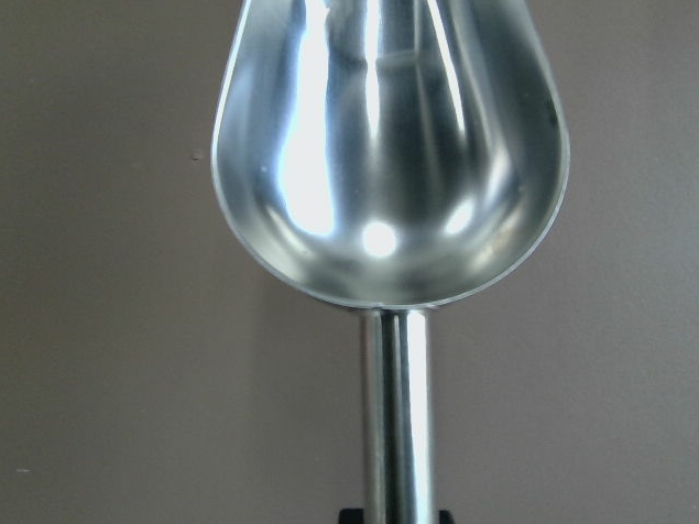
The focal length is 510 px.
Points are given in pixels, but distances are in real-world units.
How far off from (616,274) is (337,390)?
0.521 feet

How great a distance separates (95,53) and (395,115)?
203mm

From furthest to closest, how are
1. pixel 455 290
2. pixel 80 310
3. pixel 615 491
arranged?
pixel 80 310 → pixel 615 491 → pixel 455 290

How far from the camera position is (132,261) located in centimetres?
28.2

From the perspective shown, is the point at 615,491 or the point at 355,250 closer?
the point at 355,250

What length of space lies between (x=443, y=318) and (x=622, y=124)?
0.139 meters

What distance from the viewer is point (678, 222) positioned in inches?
10.37

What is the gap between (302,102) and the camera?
0.172 metres

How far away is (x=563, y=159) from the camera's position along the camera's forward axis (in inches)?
7.51

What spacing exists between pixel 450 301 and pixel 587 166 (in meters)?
0.162

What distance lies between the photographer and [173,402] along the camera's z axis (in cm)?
27.8

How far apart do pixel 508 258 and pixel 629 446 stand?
16.6cm

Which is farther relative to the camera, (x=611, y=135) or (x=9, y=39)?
(x=9, y=39)

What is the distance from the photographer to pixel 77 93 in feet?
0.940

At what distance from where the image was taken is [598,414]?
26.3 cm

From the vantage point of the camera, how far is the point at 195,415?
0.908ft

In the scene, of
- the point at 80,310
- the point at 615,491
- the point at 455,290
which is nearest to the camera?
the point at 455,290

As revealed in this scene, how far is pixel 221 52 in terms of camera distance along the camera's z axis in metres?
0.282

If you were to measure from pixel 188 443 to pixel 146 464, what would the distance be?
1.02 inches

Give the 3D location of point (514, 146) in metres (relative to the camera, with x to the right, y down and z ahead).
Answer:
(0.059, -0.041, 0.182)

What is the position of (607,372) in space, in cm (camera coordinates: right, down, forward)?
(13.4, 5.7, 26.3)

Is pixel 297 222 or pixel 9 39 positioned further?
pixel 9 39

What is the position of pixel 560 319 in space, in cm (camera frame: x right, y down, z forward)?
(11.0, 3.0, 26.6)
